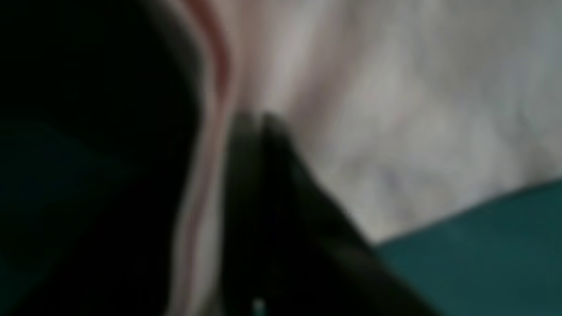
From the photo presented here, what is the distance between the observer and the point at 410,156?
15.2cm

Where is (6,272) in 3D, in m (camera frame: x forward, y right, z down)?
(0.100, -0.057, 0.024)

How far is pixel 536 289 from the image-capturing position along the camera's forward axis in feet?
0.60

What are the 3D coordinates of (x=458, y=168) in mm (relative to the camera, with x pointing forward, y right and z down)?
(159, 53, 4)

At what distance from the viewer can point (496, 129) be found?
165mm

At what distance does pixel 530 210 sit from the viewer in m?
0.18

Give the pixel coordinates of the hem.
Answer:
[519, 181]

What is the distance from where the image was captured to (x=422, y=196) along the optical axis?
0.15 metres

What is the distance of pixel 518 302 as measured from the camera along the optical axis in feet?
0.59

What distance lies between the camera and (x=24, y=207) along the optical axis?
102 mm

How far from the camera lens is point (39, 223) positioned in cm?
10.3
